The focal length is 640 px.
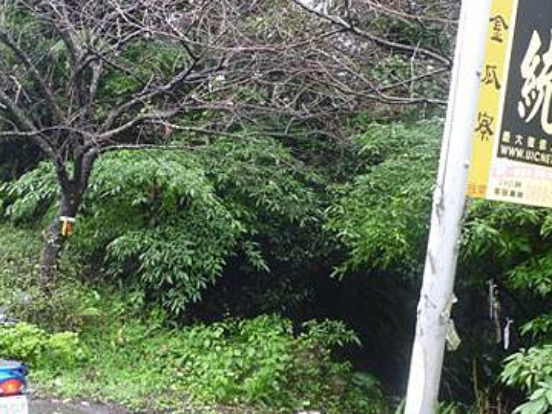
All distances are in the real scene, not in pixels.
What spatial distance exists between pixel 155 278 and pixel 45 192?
2248mm

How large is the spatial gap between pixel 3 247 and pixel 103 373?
3899mm

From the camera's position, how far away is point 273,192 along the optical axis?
8.64 meters

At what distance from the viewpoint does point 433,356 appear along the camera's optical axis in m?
2.23

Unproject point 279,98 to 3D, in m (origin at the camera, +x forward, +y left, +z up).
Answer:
(7.51, -0.04, 1.28)

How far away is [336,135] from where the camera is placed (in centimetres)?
862

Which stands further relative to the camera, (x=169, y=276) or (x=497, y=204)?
(x=169, y=276)

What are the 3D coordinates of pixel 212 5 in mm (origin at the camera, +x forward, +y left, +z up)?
(6156, 626, 1992)

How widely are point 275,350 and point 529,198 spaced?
4.91m

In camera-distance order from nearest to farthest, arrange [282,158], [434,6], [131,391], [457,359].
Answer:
[434,6] < [131,391] < [457,359] < [282,158]

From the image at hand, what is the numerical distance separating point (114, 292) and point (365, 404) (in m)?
3.59

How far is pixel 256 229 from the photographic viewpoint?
8840mm

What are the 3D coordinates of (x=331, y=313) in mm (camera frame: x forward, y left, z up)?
(10054, -844, -1631)

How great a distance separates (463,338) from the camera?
24.1ft

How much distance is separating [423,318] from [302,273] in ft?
23.9

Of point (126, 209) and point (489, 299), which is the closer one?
point (489, 299)

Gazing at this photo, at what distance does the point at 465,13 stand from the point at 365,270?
713cm

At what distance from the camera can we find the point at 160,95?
8.25 m

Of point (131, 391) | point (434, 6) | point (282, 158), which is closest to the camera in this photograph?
point (434, 6)

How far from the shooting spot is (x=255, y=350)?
274 inches

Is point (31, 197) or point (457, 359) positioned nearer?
point (457, 359)

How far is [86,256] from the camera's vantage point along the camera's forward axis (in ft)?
30.0

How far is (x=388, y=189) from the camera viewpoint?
7.19m
